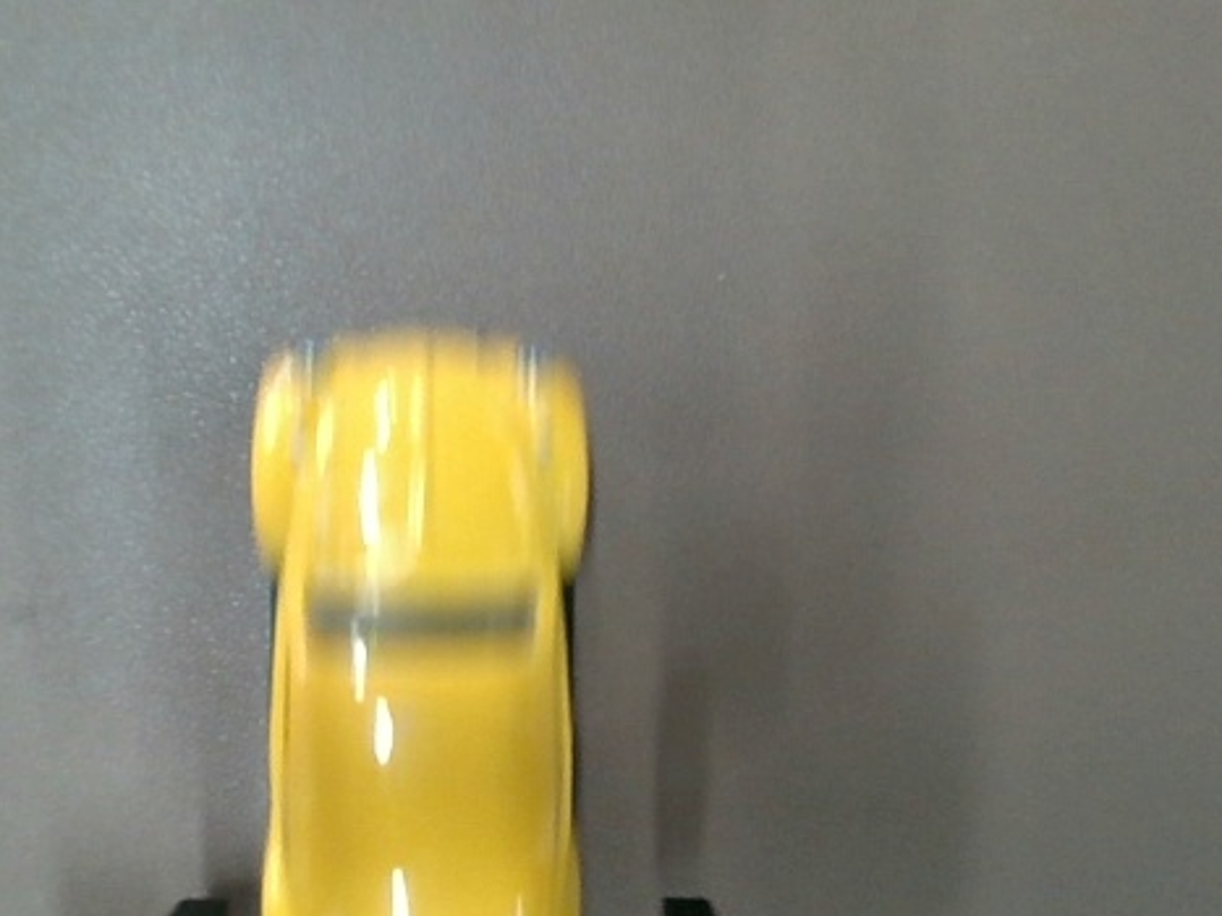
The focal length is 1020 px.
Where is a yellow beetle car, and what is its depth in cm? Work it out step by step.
Pixel: (414, 454)
Opposite edges: (270, 719), (569, 719)
Size in the image = 569 - 270 = 299 px
True size: about 3.8 cm
Depth = focal length * true size / size in the image = 1020 * 3.8 / 299 = 13.0 cm
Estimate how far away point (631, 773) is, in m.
0.162
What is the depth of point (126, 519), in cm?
15.4
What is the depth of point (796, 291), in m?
0.161
